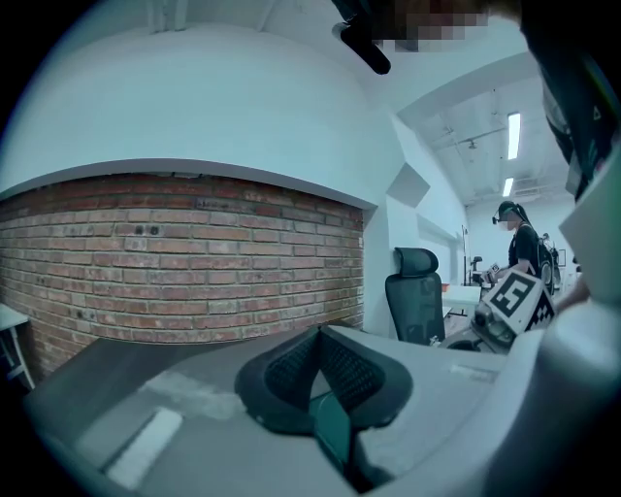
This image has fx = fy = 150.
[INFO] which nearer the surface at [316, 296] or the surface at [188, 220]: surface at [188, 220]
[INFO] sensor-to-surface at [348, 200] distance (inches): 29.1
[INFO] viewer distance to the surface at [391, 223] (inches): 29.7
